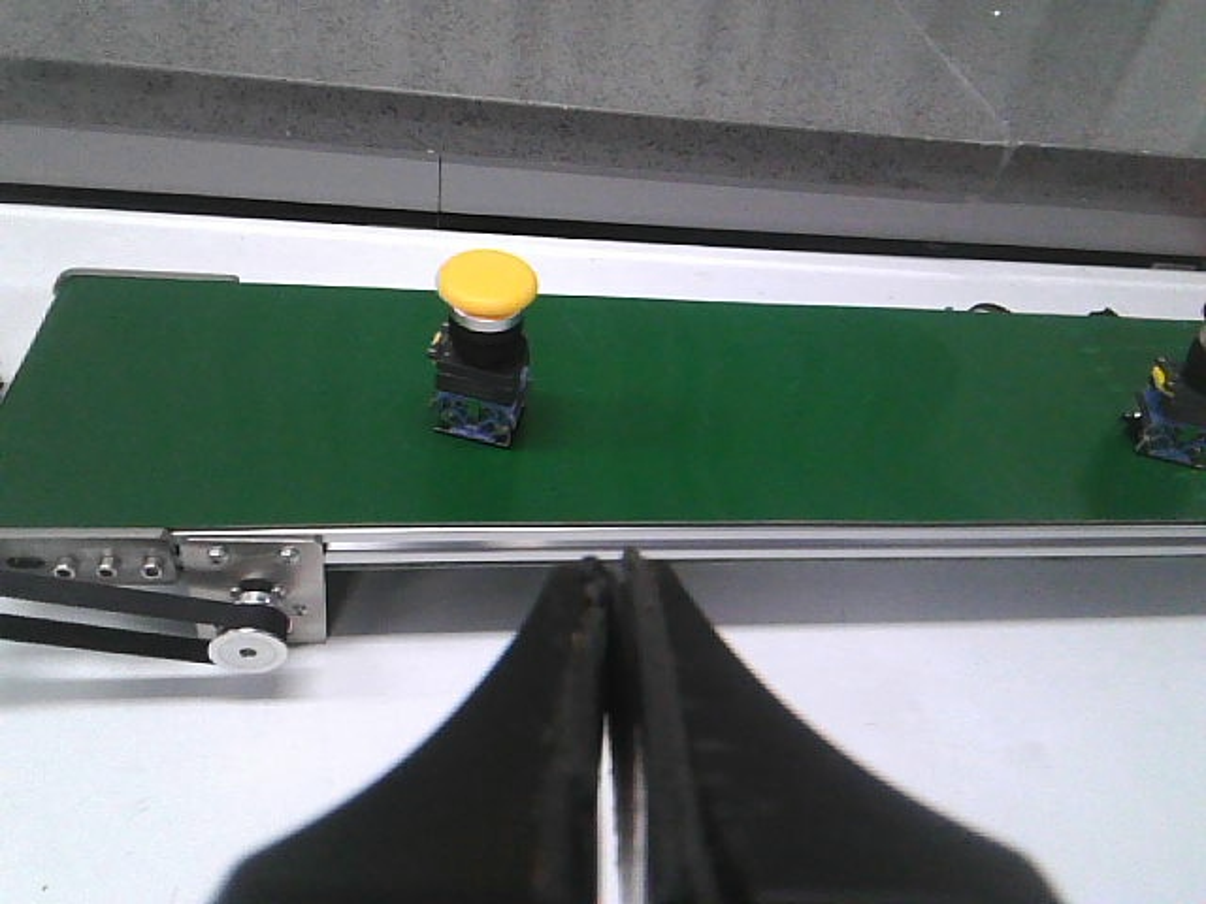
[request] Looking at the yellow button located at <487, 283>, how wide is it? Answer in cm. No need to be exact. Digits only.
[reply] 4
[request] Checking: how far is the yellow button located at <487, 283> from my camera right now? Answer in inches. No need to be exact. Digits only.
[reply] 13
